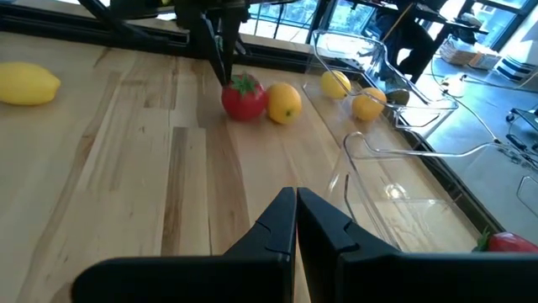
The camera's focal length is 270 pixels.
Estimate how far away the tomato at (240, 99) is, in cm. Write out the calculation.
True span ~ 6.2 cm
Edge pixels: (227, 113), (258, 82)
Span in pixels = sqrt((258 - 227)**2 + (113 - 82)**2) = 44 px
Distance from the camera = focal length * true span / span in pixels = 270 * 6.2 / 44 = 38.0 cm
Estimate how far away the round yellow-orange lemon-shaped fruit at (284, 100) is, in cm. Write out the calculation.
True span ~ 6.4 cm
Edge pixels: (284, 82), (284, 124)
Span in pixels = 124 - 82 = 42 px
Distance from the camera = focal length * true span / span in pixels = 270 * 6.4 / 42 = 41.1 cm
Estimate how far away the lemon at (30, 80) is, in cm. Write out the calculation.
True span ~ 5.0 cm
Edge pixels: (30, 63), (30, 104)
Span in pixels = 104 - 63 = 41 px
Distance from the camera = focal length * true span / span in pixels = 270 * 5.0 / 41 = 32.9 cm
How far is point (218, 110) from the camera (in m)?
0.44
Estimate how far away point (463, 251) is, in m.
0.35
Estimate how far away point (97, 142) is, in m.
0.33
